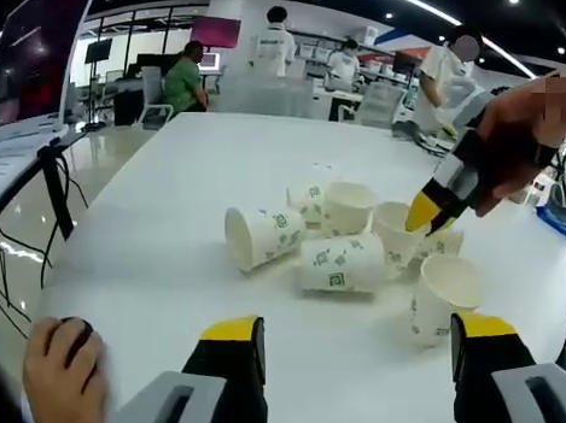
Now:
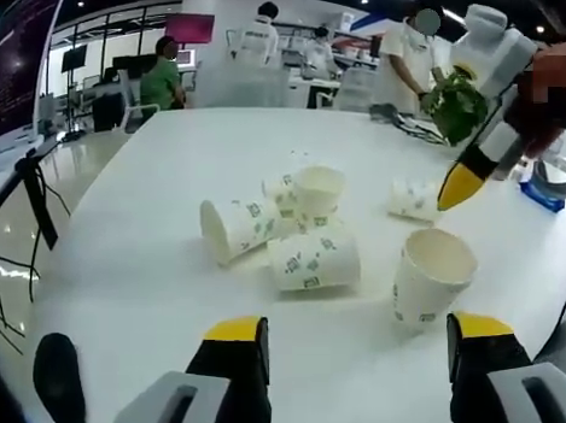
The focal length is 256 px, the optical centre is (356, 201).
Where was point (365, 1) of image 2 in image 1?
[389, 16]
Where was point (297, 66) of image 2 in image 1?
[320, 77]
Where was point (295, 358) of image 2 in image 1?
[312, 366]
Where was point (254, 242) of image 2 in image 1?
[278, 252]
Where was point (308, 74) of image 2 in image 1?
[331, 85]
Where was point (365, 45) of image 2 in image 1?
[388, 59]
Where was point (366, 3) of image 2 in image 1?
[390, 17]
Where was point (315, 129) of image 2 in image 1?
[339, 142]
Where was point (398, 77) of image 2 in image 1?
[425, 96]
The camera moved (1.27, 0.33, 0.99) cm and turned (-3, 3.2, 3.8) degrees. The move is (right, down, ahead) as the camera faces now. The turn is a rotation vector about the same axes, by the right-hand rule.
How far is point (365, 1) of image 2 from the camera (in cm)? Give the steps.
In image 1: (389, 16)
Lens distortion: too large to triangulate
Depth ≈ 353.5 cm
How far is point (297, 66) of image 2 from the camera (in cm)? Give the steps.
In image 1: (320, 77)
Lens distortion: too large to triangulate
Depth ≈ 356.9 cm
